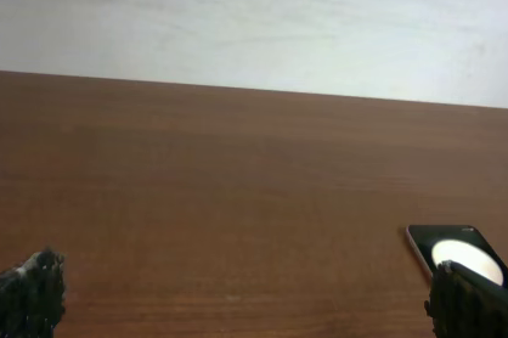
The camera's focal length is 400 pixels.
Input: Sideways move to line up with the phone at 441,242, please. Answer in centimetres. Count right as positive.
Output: 17.0
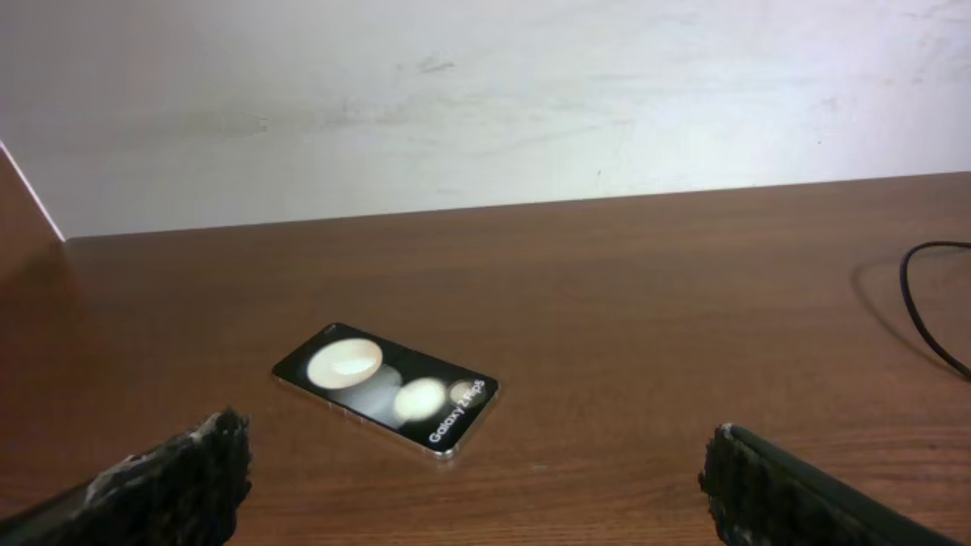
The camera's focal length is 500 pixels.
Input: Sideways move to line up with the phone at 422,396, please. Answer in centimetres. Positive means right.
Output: -4.4
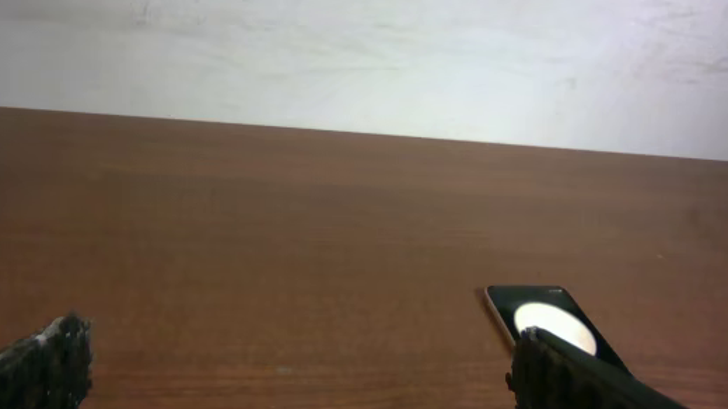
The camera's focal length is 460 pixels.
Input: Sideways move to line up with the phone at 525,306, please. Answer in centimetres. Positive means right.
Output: 16.9
